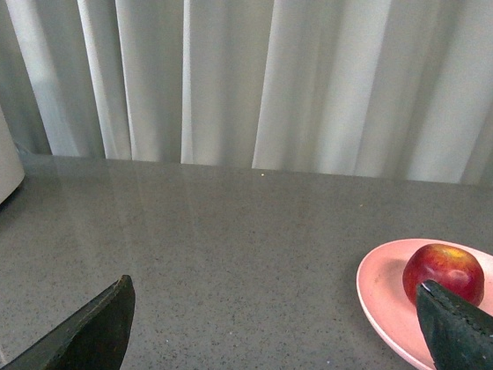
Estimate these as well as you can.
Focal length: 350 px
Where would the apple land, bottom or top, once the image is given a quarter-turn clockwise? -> Bottom
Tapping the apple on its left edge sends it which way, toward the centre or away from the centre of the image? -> Away from the centre
